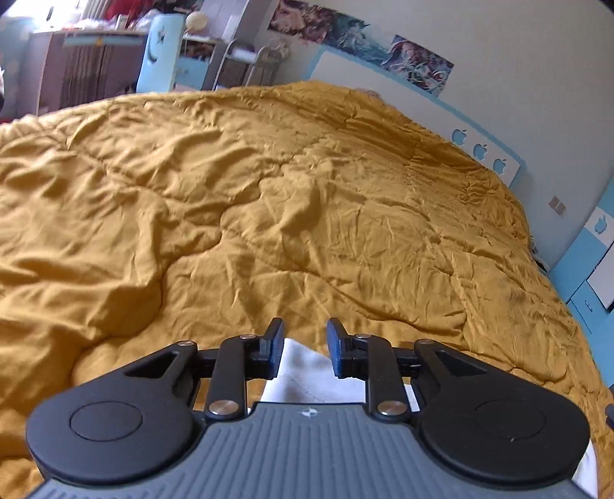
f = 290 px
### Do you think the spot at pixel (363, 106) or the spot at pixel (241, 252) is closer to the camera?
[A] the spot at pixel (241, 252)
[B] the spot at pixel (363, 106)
A

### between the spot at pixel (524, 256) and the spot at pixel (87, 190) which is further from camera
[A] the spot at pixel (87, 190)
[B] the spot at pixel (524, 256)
B

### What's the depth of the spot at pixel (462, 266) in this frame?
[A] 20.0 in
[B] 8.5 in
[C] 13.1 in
A

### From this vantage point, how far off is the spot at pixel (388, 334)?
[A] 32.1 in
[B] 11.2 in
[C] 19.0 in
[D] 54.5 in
B

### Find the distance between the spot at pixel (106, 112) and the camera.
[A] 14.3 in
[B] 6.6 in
A

